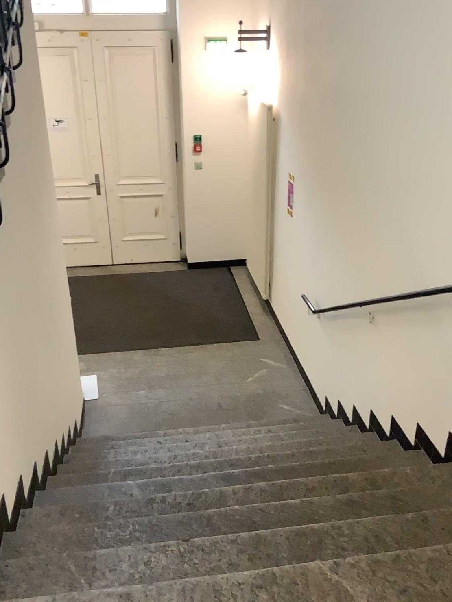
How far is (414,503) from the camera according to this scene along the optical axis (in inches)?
94.4

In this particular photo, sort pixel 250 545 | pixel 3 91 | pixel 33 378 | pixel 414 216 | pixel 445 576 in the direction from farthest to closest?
pixel 414 216 → pixel 33 378 → pixel 3 91 → pixel 250 545 → pixel 445 576

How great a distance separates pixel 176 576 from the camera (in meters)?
1.83

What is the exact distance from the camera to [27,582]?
1.92m

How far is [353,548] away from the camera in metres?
1.95

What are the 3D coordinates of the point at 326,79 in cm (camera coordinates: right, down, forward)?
(72, -159, 469)

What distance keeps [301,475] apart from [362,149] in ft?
6.80

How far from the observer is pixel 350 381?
4491mm

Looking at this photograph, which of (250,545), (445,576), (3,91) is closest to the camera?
(445,576)

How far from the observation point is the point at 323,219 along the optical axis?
4945mm

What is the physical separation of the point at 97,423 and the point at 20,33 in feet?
9.65

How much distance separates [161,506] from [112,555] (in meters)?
0.54

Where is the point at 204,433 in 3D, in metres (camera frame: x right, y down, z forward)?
(-0.15, 0.90, 4.40)

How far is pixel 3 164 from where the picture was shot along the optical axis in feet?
7.56

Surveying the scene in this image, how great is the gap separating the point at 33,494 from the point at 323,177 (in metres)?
3.15

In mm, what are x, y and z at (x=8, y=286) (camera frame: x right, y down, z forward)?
(-849, -55, 2571)

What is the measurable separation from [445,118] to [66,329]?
8.00 feet

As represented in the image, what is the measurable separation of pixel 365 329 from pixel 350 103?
4.77 ft

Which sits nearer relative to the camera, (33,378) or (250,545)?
(250,545)

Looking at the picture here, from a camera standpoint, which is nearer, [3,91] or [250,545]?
[250,545]

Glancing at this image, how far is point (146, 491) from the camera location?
2.87 meters

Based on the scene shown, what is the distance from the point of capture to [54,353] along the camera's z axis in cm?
345
